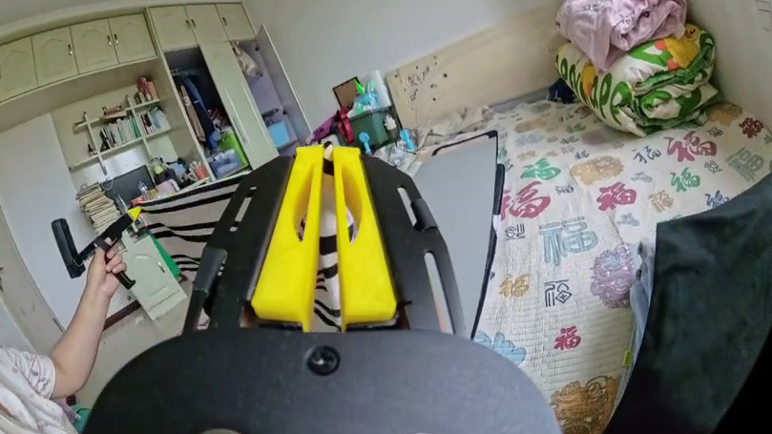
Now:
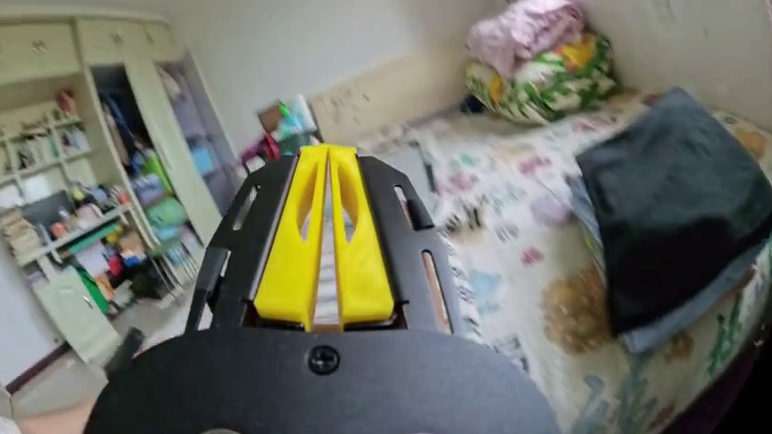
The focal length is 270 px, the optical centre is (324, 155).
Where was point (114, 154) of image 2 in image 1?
[191, 131]
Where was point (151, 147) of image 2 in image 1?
[228, 123]
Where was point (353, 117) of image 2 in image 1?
[431, 97]
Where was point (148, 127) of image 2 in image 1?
[225, 104]
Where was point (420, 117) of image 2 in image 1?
[505, 101]
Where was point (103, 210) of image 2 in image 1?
[181, 184]
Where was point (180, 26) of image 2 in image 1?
[253, 3]
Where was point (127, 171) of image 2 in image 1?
[204, 147]
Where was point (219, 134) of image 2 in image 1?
[295, 109]
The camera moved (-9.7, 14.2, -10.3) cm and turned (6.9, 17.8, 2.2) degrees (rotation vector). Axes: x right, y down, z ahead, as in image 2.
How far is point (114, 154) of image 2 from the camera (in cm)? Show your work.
Match in image 1: (191, 131)
Lens distortion: too large to triangulate
Estimated depth ≈ 261.5 cm
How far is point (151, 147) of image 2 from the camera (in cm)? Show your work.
Match in image 1: (228, 123)
Lens distortion: too large to triangulate
Estimated depth ≈ 311.6 cm
